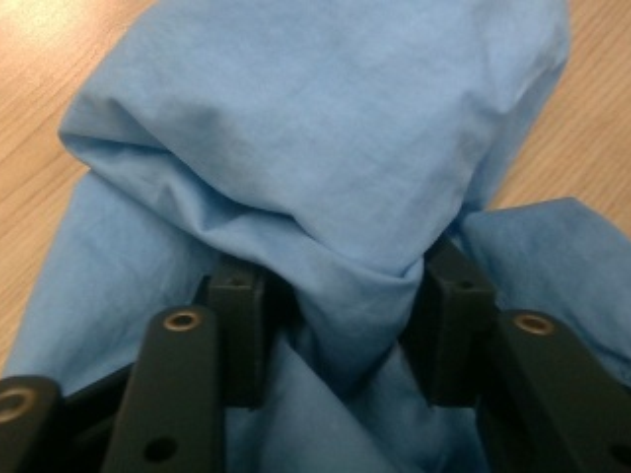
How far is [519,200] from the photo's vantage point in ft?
0.410

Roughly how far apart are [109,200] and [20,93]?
0.247 ft

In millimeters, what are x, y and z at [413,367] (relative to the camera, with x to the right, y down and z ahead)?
(19, 26, 85)

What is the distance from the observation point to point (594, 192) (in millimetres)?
127

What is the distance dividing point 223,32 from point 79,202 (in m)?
0.050

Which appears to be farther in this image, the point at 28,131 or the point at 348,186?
the point at 28,131

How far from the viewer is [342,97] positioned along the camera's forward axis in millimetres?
79

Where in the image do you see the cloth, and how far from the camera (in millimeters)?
[320,148], 77 millimeters

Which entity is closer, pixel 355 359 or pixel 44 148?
pixel 355 359

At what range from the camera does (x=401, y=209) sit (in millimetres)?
78

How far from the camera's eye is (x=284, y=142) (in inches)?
3.04

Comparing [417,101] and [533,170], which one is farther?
[533,170]

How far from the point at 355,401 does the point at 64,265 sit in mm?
69

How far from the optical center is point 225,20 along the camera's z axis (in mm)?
81

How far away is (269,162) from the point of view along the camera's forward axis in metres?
0.077

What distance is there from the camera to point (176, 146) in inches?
3.19

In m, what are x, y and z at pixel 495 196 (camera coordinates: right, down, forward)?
(0.048, -0.011, 0.116)

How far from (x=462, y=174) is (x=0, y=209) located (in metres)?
0.130
